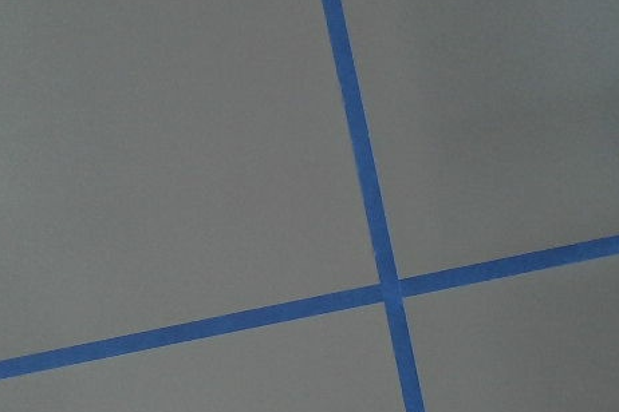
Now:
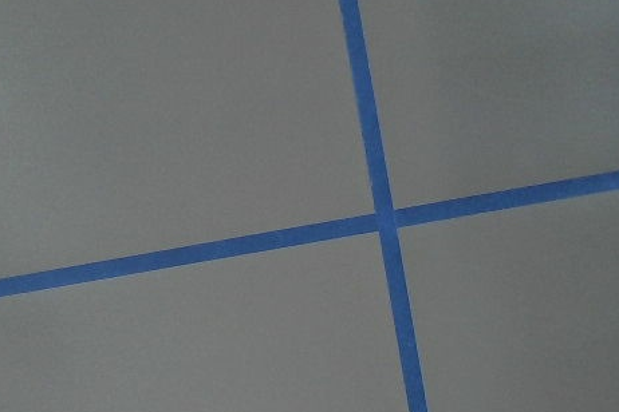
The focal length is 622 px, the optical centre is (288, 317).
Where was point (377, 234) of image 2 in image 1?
[382, 305]
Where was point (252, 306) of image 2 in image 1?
[258, 381]
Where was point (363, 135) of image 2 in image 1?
[365, 205]
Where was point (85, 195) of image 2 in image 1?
[85, 274]
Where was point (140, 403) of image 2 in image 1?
out of view
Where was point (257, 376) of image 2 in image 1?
out of view
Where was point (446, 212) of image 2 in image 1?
[452, 280]
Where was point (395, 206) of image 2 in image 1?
[400, 276]
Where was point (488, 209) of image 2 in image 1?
[494, 276]
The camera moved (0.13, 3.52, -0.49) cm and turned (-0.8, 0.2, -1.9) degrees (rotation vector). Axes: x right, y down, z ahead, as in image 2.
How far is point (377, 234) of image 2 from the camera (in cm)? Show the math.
Match in image 1: (382, 305)
Lens distortion: small
Corrected for the turn = (382, 305) rotated by (0.8, -0.2, 1.9) degrees = (380, 299)
Disparity in y = 299 - 234 = 65 px
Pixels from centre = 299 - 317 = -18 px
Depth = (focal length × move down - pixels from centre × move ahead) / disparity = (622 × 3.52 - (-18) × (-0.49)) / 65 = (2189.44 - 8.82) / 65 = 2180.62 / 65 = 33.5 cm
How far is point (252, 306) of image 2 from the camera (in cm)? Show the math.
Match in image 1: (258, 381)
Lens distortion: small
Corrected for the turn = (258, 381) rotated by (0.8, -0.2, 1.9) degrees = (254, 371)
Disparity in y = 371 - 306 = 65 px
Pixels from centre = 371 - 317 = 54 px
Depth = (focal length × move down - pixels from centre × move ahead) / disparity = (622 × 3.52 - 54 × (-0.49)) / 65 = (2189.44 - (-26.46)) / 65 = 2215.9 / 65 = 34.1 cm
